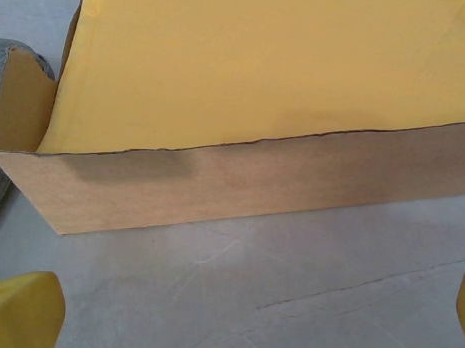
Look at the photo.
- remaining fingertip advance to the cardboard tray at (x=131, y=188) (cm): 4.6
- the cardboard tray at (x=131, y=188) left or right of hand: left
